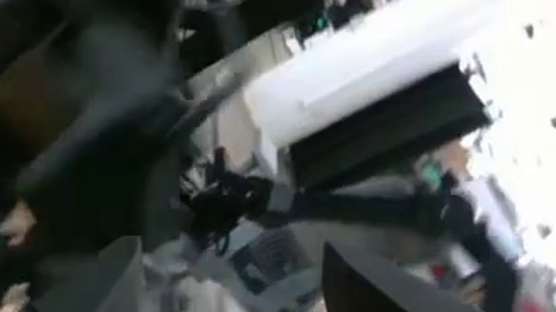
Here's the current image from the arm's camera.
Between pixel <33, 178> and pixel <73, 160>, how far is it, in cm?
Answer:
1.4 centimetres
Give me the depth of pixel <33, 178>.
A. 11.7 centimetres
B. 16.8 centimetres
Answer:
B. 16.8 centimetres
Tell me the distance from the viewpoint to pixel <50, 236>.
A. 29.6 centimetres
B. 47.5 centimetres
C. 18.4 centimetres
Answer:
C. 18.4 centimetres
